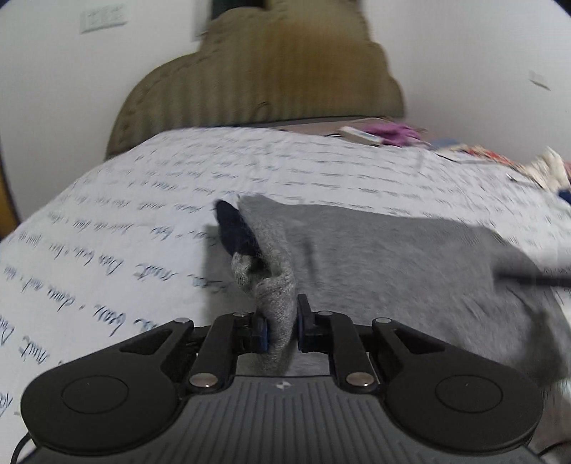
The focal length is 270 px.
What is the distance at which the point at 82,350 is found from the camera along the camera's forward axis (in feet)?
0.550

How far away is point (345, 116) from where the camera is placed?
1441 mm

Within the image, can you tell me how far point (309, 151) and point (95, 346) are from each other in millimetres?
582

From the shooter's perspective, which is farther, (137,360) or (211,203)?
(211,203)

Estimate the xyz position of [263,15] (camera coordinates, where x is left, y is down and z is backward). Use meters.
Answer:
(0.076, -0.938, -0.831)

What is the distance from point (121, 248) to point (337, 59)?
4.653ft

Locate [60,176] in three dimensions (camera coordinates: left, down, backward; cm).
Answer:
(77.0, -21.6, -67.2)

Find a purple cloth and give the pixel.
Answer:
(396,133)

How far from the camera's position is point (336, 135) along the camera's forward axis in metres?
1.001

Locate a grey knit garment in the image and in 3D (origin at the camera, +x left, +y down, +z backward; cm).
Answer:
(393, 257), at (-12.5, 2.1, -28.0)

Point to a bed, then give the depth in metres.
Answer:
(150, 200), 0.381 metres

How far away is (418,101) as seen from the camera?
1747 mm

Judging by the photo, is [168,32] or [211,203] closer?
[211,203]

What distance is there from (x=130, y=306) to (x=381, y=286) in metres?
0.238

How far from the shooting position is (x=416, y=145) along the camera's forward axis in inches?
35.74

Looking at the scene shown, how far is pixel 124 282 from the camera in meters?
0.239

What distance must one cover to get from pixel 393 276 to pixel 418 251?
0.067 metres

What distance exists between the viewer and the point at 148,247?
288 mm

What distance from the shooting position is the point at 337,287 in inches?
9.37

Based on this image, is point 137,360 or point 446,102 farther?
point 446,102
